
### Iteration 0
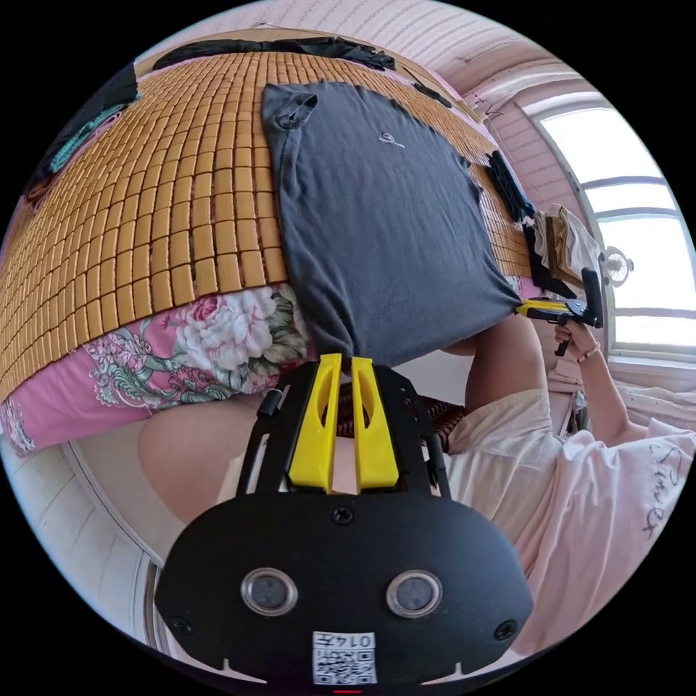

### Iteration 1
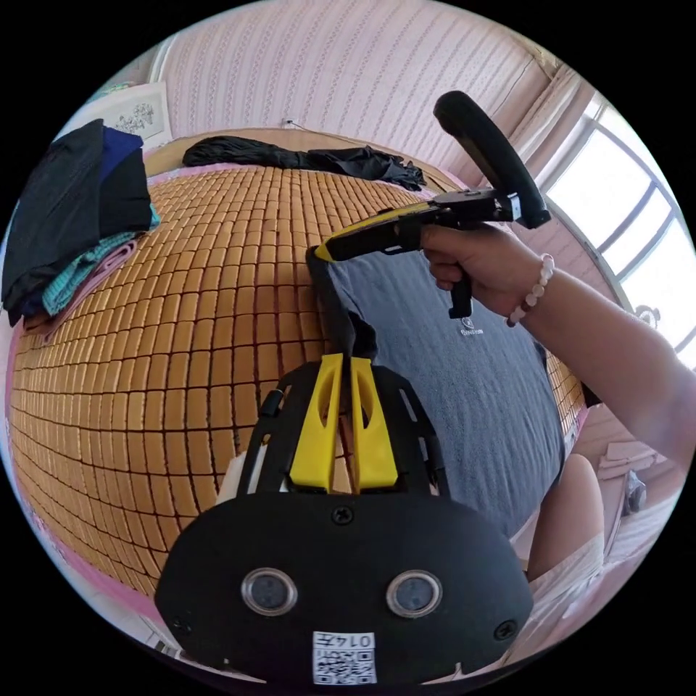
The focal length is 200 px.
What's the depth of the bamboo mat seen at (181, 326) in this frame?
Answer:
17.1cm.
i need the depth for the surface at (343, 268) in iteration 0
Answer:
21.4cm.
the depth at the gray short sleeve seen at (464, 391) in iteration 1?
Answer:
24.0cm.
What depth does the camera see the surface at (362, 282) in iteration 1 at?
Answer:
26.5cm.
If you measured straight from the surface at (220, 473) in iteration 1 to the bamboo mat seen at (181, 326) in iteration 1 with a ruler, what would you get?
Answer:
15.2cm.
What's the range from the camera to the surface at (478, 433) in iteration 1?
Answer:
22.0cm.
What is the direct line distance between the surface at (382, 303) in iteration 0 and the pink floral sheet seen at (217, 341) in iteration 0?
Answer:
18.4cm.
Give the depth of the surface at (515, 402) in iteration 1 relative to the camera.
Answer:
26.5cm.
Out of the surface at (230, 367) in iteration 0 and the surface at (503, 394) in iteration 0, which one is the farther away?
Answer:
The surface at (503, 394) in iteration 0.
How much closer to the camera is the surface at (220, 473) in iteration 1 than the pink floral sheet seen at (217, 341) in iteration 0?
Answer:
3.5cm.
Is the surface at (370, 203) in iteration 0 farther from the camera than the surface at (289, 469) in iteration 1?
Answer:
Yep.
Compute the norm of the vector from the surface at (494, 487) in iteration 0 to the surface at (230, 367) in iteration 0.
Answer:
34.1cm.
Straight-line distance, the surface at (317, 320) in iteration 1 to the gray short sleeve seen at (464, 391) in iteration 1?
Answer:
20.4cm.
